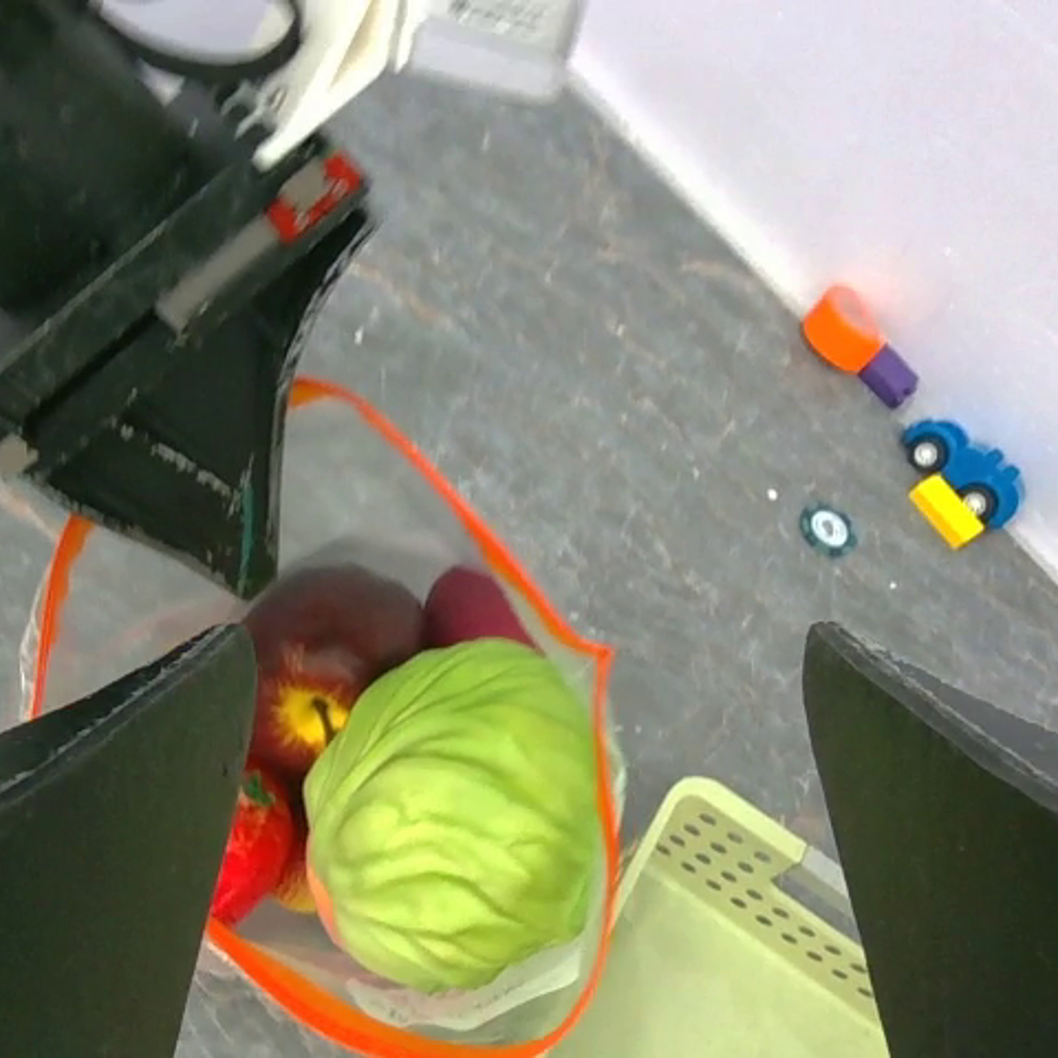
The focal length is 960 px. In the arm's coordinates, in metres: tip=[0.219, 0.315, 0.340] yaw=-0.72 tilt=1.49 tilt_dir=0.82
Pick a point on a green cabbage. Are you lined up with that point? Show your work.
Green cabbage: pixel (450, 787)
Going straight down, the gripper lands at: (409, 837)
Offset right in the image ≈ 0.008 m
Offset up in the image ≈ 0.011 m
Image right, in the arm's axes = (cos(yaw), sin(yaw)) = (cos(-0.72), sin(-0.72)) = (0.752, -0.659)
Image up, in the arm's axes = (-sin(yaw), cos(yaw)) = (0.659, 0.752)
Move = offset right * image right + offset up * image up = 0.008 * (0.752, -0.659) + 0.011 * (0.659, 0.752) = (0.013, 0.003) m
Goal = tip + move = (0.219, 0.315) + (0.013, 0.003) = (0.232, 0.318) m
Distance to move = sqrt(0.013^2 + 0.003^2) = 0.013 m
Lined up (within 0.02 m)? 0.013 < 0.02, so yes
